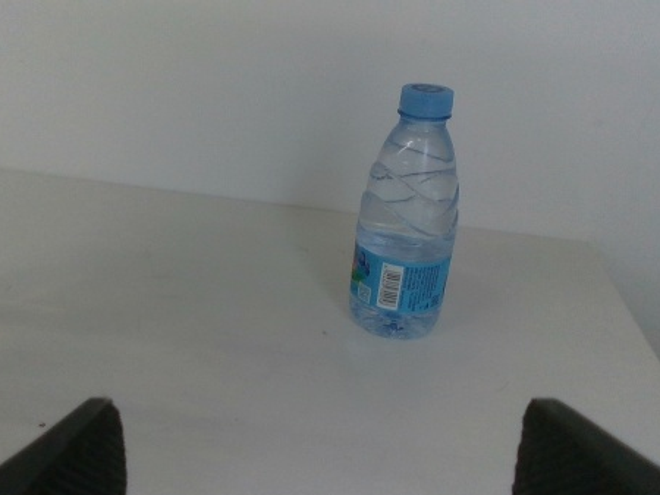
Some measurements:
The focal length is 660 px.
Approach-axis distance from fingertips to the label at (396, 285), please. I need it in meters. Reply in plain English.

Along the gripper's pointing direction, the label at (396, 285) lies ahead of the fingertips by 0.310 m.

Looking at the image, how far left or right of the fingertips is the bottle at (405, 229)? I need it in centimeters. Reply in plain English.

Measured sideways from the fingers, the position of the bottle at (405, 229) is 6.7 cm right.

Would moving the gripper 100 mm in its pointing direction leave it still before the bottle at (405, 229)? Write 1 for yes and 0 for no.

1

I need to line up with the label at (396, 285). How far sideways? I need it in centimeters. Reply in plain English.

Measured left/right from the fingertips, the label at (396, 285) sits 6.5 cm right.

